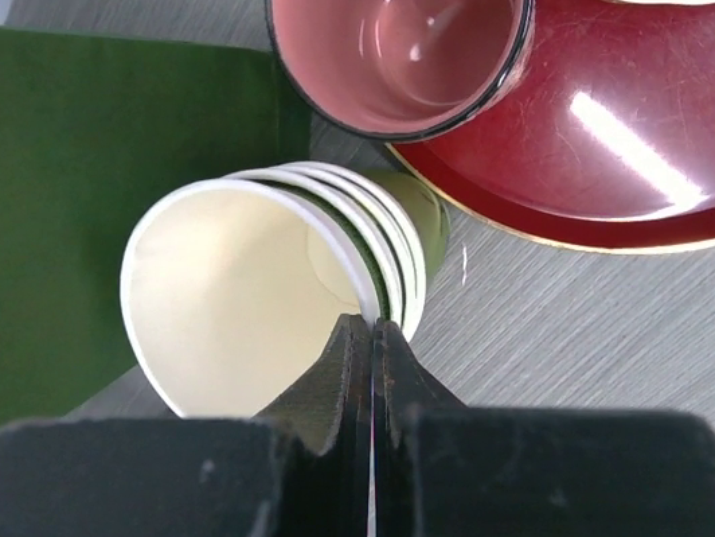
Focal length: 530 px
Input: Looking at this photo, is the point at column 265, row 369 or the point at column 526, row 272 farther from where the picture was taken? Answer in a sentence.
Output: When the point at column 265, row 369 and the point at column 526, row 272 are compared by camera distance, the farther is the point at column 526, row 272.
Input: What is the depth value of the point at column 583, row 111? Answer in a sentence.
Output: In this image, the depth of the point at column 583, row 111 is roughly 25.7 centimetres.
Input: Quick one: the point at column 35, row 303 or the point at column 411, row 312, which is farther out from the camera? Answer in a sentence.
Output: In this photo, of the point at column 411, row 312 and the point at column 35, row 303, the more distant one is the point at column 411, row 312.
Input: What's the distance between the point at column 526, row 272 and the point at column 583, row 111? Answer in a sentence.
Output: A string stretched from the point at column 526, row 272 to the point at column 583, row 111 would measure 9.2 centimetres.
Input: Are the camera and the point at column 586, row 213 more than 10 centimetres apart?
Output: Yes
